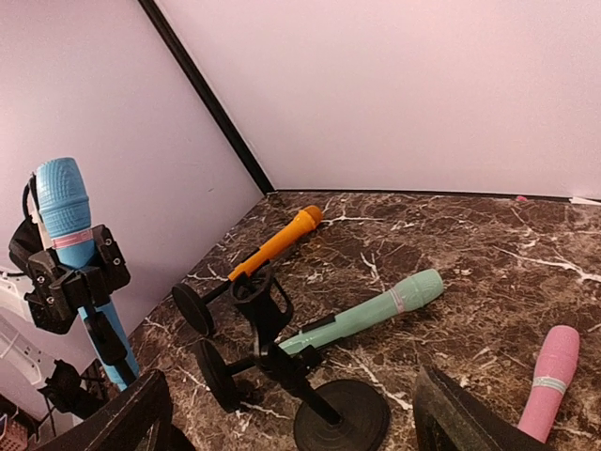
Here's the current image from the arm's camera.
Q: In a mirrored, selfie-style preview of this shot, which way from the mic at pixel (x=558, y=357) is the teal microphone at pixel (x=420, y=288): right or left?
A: right
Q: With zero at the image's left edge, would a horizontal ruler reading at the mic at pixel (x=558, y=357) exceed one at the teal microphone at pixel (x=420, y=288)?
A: yes
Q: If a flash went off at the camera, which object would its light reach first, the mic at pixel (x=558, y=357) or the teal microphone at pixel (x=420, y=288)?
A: the mic
